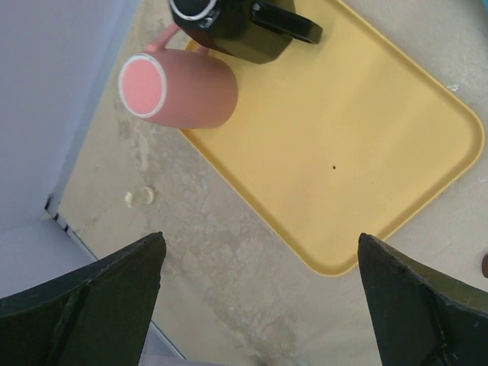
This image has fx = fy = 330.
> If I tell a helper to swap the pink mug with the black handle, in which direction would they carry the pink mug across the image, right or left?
right
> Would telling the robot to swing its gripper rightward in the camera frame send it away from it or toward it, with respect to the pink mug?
away from it
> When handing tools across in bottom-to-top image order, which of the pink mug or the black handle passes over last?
the black handle
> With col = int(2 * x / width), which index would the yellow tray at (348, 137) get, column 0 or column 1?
column 1
